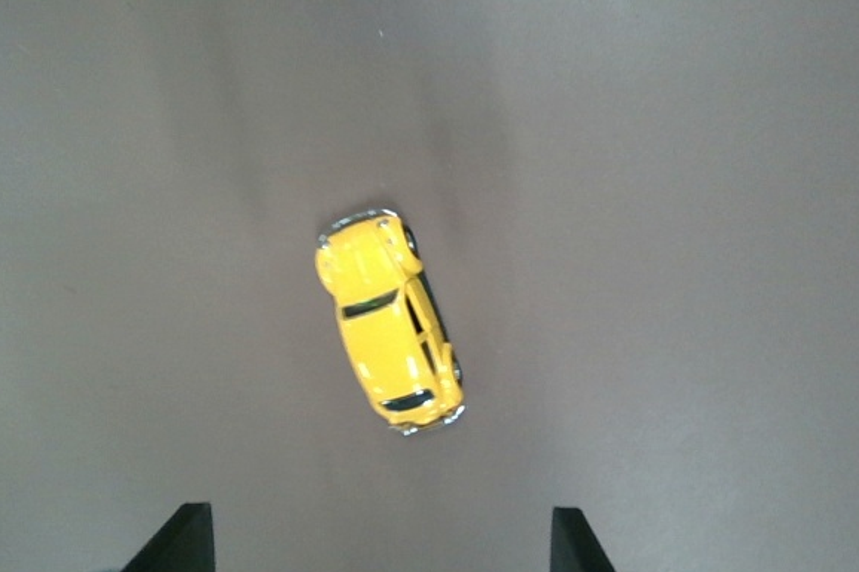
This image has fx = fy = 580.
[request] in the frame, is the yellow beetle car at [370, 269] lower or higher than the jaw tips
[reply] Higher.
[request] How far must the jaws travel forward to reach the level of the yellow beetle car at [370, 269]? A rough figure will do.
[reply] 11 cm.
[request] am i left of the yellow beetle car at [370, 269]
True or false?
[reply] False.
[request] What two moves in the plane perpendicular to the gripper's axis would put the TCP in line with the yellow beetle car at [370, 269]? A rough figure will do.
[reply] Left by 1 cm, then up by 7 cm.
